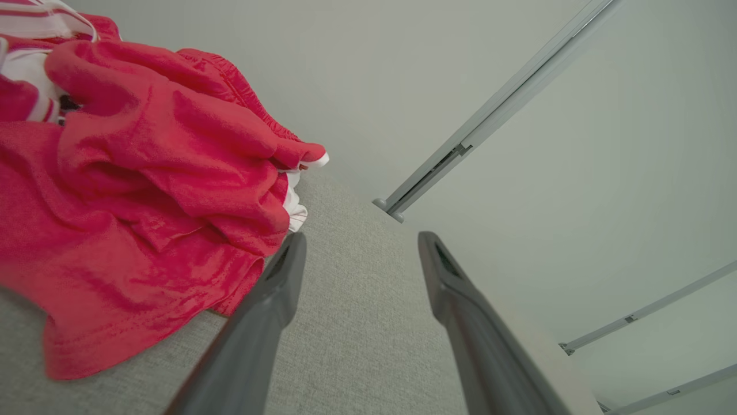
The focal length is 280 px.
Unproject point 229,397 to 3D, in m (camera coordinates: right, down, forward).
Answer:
(-0.028, 0.036, 0.056)

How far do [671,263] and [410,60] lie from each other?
3.560 feet

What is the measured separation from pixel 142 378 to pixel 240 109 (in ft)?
0.61

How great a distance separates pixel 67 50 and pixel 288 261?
19.7 cm

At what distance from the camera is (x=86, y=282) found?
0.390 feet

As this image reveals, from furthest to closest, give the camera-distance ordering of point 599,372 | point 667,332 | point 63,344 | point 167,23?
1. point 599,372
2. point 667,332
3. point 167,23
4. point 63,344

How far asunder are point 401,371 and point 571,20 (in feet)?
2.43

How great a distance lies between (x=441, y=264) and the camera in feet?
0.28

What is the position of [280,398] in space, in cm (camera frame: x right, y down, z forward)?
(-5.2, 10.5, 16.2)

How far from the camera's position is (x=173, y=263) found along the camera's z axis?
0.524 ft

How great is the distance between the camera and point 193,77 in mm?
219

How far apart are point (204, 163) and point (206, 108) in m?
0.03

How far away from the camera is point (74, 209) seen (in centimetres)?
13.5

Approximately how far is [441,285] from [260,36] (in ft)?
2.29

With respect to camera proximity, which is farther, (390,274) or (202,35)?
(202,35)

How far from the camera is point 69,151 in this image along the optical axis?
12.2 cm

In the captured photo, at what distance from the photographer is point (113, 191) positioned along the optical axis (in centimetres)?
14.7

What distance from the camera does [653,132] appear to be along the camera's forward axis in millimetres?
668

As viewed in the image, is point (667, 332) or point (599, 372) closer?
point (667, 332)

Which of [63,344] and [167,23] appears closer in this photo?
[63,344]

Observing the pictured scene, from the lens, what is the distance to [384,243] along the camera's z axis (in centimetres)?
36.4

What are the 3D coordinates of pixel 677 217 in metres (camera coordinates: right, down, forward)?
(0.928, -0.009, 0.795)

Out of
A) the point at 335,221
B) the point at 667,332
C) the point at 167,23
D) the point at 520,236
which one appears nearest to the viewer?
the point at 335,221
